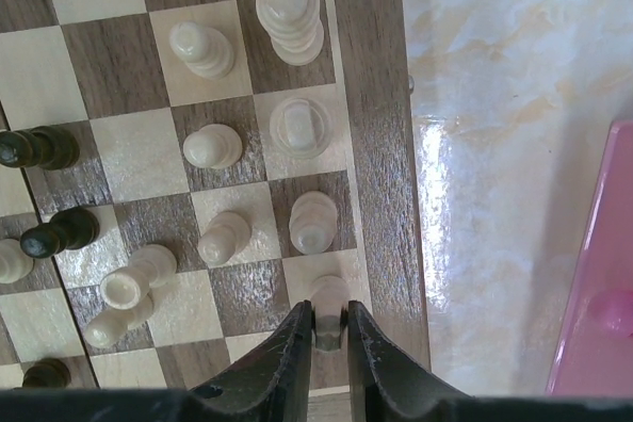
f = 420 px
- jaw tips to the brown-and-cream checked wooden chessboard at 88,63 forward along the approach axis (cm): 6.2
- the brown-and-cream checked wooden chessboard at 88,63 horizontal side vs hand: left
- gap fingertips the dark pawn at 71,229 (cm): 9.6
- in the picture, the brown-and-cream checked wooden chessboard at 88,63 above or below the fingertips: above
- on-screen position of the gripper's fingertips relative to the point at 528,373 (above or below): above
